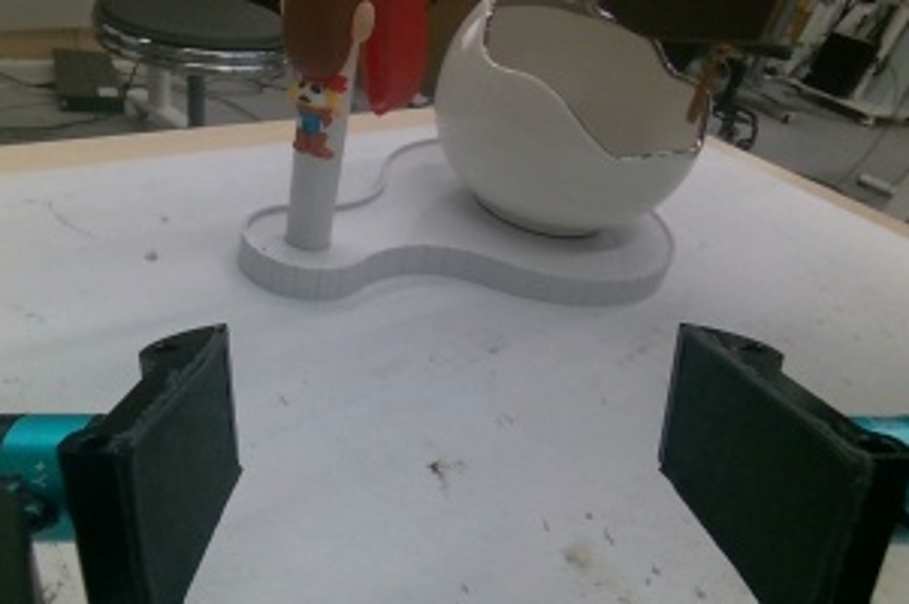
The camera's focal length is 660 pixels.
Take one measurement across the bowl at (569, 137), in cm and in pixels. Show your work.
Actual size ≈ 12.6 cm
Edge pixels: (448, 50), (675, 188)
Apparent size = √((675 − 448)² + (188 − 50)²) = 266 px
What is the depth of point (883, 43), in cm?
354.5
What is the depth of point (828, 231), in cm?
47.4
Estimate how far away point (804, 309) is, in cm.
36.5
